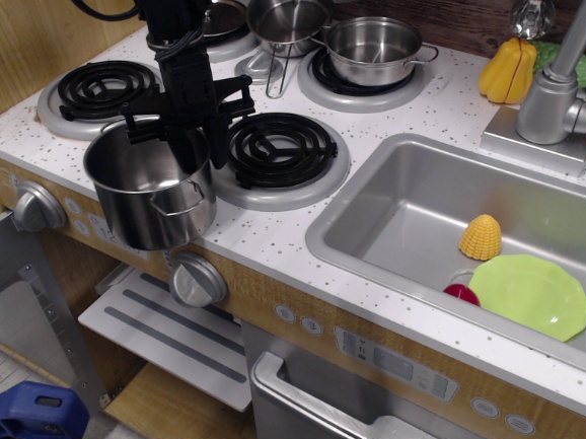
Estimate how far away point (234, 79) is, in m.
0.481
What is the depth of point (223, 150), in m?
0.495
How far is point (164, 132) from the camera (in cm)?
46.6
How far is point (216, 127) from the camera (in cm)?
47.9
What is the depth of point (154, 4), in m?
0.414
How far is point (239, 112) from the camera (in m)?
0.490
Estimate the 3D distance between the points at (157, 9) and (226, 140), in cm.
11.1
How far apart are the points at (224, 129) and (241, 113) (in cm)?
2.1
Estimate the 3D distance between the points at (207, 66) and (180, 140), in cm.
7.1
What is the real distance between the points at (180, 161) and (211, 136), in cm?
3.1
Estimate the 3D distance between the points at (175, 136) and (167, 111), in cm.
2.6
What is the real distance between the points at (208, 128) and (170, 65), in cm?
8.1
